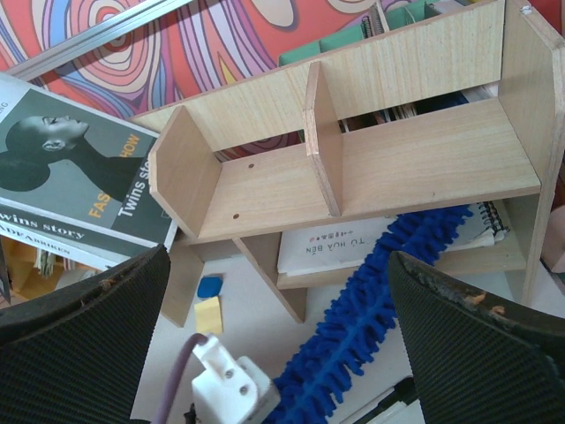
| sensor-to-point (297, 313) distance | 57 centimeters |
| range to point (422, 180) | 36 centimeters |
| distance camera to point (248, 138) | 48 centimeters |
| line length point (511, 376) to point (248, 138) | 44 centimeters |
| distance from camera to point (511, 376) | 7 centimeters |
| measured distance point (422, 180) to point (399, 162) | 4 centimeters |
